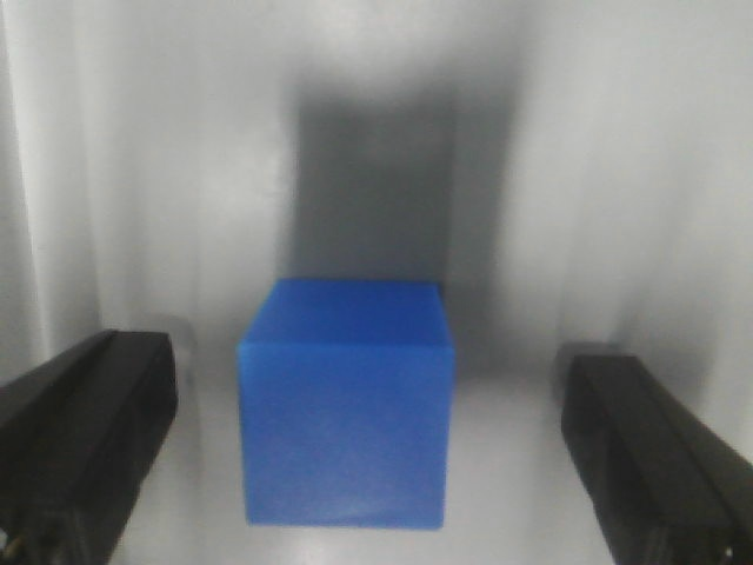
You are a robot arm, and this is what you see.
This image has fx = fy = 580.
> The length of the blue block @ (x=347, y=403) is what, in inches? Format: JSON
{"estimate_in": 1.9}
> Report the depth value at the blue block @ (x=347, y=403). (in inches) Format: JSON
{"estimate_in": 3.7}
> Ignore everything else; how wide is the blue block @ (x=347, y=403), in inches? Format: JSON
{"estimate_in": 1.3}
